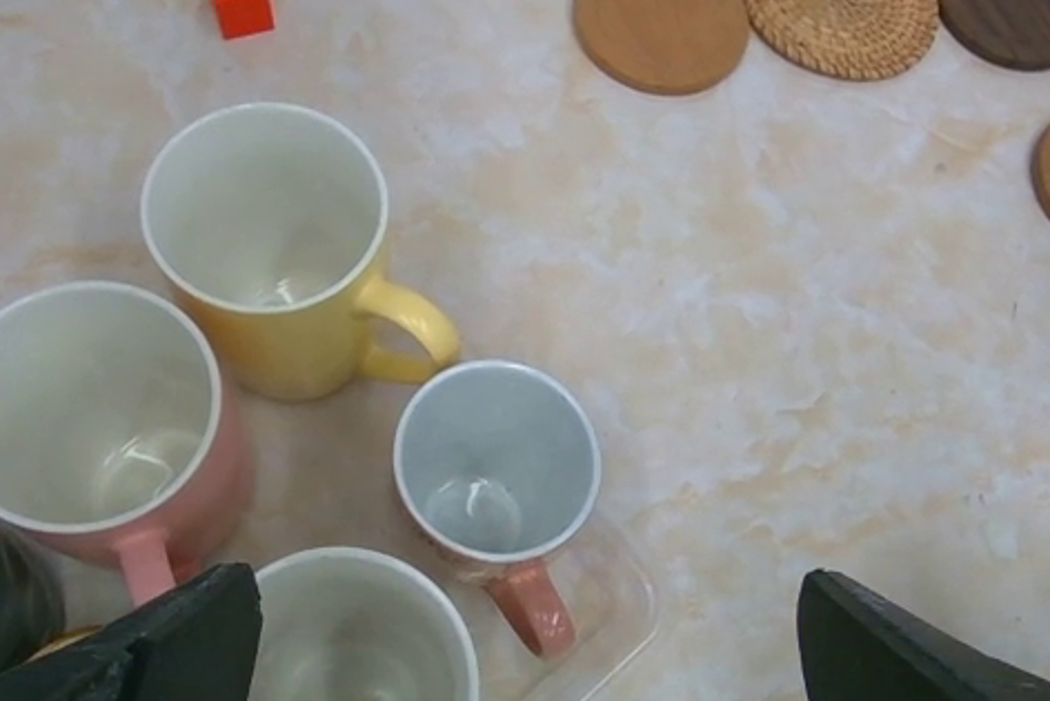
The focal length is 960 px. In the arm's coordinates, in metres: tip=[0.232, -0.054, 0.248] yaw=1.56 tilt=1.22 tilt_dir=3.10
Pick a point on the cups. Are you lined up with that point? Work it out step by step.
Cups: at (270, 239)
Spot straight below the gripper: (470, 698)
Gap right in the picture ≈ -0.083 m
Gap up in the picture ≈ 0.191 m
Picture right, in the arm's axes = (cos(yaw), sin(yaw)) = (cos(1.56), sin(1.56)) = (0.011, 1.000)
Picture up, in the arm's axes = (-sin(yaw), cos(yaw)) = (-1.000, 0.011)
Move = gap right × picture right + gap up × picture up = -0.083 × (0.011, 1.000) + 0.191 × (-1.000, 0.011) = (-0.192, -0.081) m
Target = tip + move = (0.232, -0.054) + (-0.192, -0.081) = (0.040, -0.135) m
Distance to move = √((-0.192)² + (-0.081)²) = 0.208 m
Lined up (within 0.02 m)? 0.208 ≥ 0.02, so no
